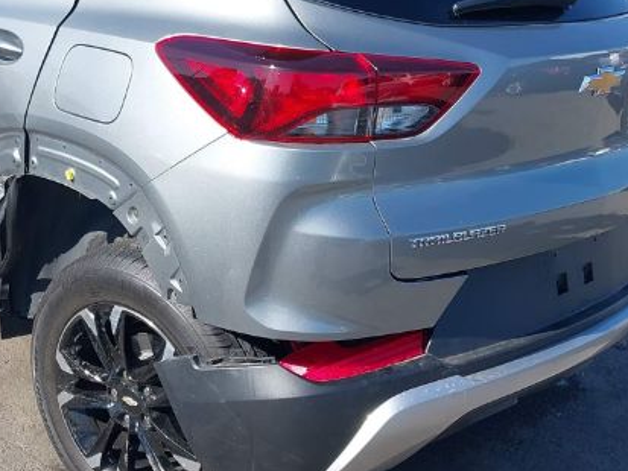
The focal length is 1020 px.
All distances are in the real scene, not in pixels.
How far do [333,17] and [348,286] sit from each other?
24.2 inches

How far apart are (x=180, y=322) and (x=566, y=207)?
1026 millimetres

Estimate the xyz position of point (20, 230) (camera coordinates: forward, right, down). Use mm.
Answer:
(2933, -859, -13)

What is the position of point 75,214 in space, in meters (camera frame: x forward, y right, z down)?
(2.85, -0.68, -0.06)

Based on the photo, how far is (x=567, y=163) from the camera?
273 centimetres

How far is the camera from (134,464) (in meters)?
2.87

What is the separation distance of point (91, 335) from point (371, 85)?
108cm

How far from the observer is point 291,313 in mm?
2294

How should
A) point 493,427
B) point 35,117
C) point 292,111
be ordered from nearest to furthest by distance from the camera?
point 292,111 → point 35,117 → point 493,427

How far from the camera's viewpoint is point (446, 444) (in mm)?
3511

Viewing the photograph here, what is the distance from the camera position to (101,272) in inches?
103

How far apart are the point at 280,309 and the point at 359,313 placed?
0.18 m

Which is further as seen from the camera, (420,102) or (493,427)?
(493,427)

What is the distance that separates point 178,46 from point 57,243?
34.4 inches

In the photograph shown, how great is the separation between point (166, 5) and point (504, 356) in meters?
1.20

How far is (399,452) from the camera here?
8.10ft

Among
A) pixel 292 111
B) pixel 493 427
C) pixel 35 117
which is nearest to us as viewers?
pixel 292 111

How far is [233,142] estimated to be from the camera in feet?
7.41

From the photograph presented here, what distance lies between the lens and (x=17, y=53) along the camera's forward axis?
2.73 metres

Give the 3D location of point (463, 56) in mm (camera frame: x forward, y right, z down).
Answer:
(2410, 346, -418)

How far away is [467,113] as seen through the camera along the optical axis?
241 cm

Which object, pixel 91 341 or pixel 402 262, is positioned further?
pixel 91 341
